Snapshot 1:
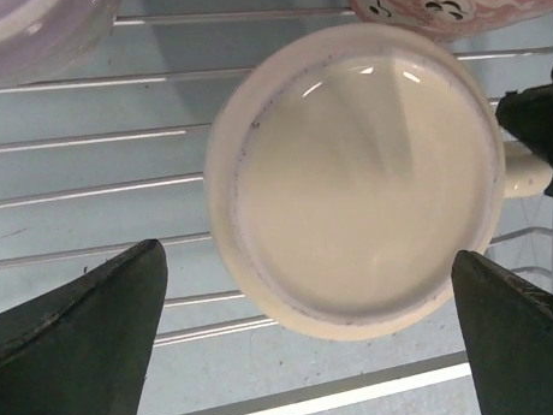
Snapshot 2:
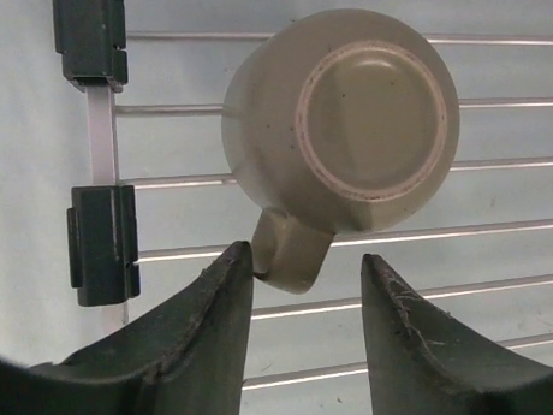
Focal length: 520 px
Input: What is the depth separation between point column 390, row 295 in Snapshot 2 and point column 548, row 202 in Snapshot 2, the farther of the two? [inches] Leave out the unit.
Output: 5.7
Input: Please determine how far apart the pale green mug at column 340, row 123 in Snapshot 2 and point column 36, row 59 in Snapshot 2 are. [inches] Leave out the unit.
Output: 5.6
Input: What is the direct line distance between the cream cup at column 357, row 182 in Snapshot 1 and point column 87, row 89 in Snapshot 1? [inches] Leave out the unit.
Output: 6.3
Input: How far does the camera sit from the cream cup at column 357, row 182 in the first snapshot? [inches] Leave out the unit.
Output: 6.3
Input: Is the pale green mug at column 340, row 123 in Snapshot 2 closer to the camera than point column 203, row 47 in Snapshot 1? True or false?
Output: True
